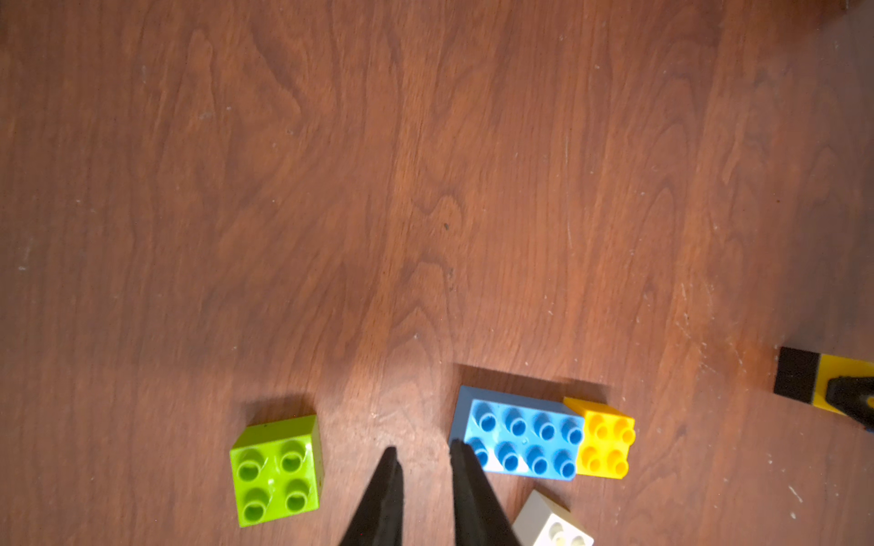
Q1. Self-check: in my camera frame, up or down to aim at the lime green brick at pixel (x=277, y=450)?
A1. To point right at the lime green brick at pixel (x=277, y=450), the image-frame shift for the gripper is down.

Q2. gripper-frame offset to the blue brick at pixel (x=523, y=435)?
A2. Using the gripper's own axes, the move from the fingertips to the blue brick at pixel (x=523, y=435) is 1.7 inches right, 1.6 inches down and 1.4 inches forward.

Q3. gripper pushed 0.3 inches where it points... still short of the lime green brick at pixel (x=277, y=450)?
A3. Yes

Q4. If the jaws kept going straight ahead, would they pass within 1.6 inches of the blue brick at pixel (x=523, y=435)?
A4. No

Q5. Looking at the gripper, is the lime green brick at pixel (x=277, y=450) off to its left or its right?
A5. The lime green brick at pixel (x=277, y=450) is positioned to the gripper's left.

